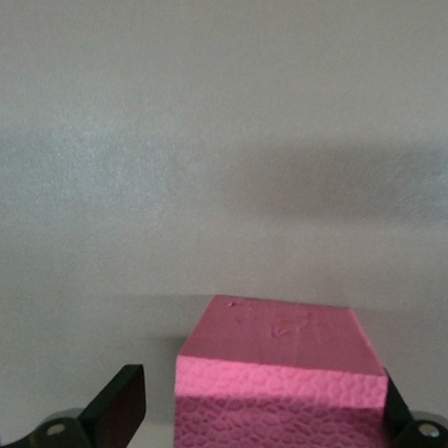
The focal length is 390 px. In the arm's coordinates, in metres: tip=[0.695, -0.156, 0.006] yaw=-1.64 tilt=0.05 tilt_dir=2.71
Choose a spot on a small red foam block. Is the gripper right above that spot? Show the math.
Small red foam block: pixel (283, 380)
Going straight down, the gripper lands at: (254, 389)
Gap right in the image ~ 0.013 m
Gap up in the image ~ 0.029 m
Image right, in the arm's axes = (cos(yaw), sin(yaw)) = (cos(-1.64), sin(-1.64)) = (-0.069, -0.998)
Image up, in the arm's axes = (-sin(yaw), cos(yaw)) = (0.998, -0.069)
Move = gap right * image right + gap up * image up = 0.013 * (-0.069, -0.998) + 0.029 * (0.998, -0.069) = (0.028, -0.015) m
Target = tip + move = (0.695, -0.156) + (0.028, -0.015) = (0.723, -0.171) m
Distance to move = sqrt(0.028**2 + (-0.015)**2) = 0.032 m
Lined up (within 0.02 m)? 0.032 >= 0.02, so no
